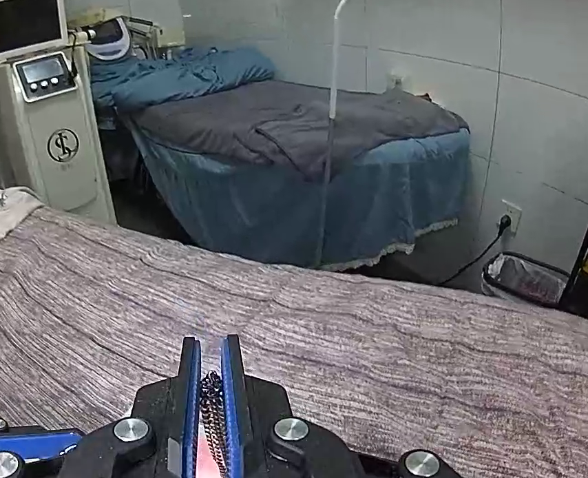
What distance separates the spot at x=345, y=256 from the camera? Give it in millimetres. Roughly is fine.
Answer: Around 1085 millimetres.
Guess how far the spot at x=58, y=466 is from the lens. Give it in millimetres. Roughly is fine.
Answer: 66 millimetres or so.
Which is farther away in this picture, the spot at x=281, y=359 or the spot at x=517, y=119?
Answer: That would be the spot at x=517, y=119.
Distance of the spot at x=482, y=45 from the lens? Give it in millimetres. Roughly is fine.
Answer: Somewhere near 1171 millimetres.
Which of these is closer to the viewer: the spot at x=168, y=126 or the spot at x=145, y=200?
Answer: The spot at x=168, y=126, by the look of it.
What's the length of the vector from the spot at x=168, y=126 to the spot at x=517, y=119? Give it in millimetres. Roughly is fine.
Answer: Around 1243 millimetres.
